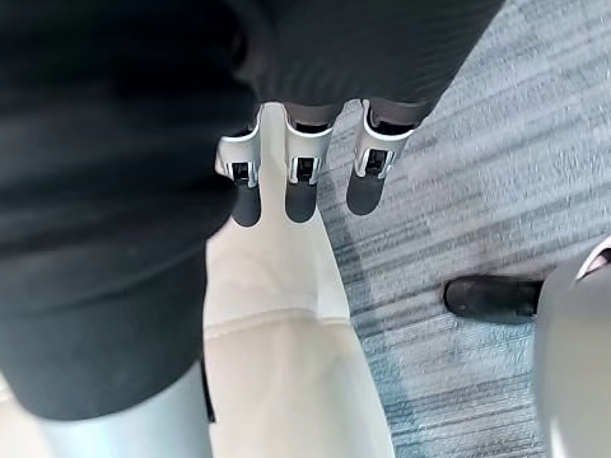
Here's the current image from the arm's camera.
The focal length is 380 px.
Quick one: the point at <424, 87> nearer the lens than the point at <410, 124>?
yes

Depth of the point at <51, 445> from the viewer?
about 0.060 m

Order the point at <297, 40> and the point at <575, 23> by distance to the camera: which is closest?
the point at <297, 40>

What's the range from the camera to the point at <323, 94>?
about 0.087 m

What's the distance from my viewpoint to the point at <267, 93>?
about 0.081 m

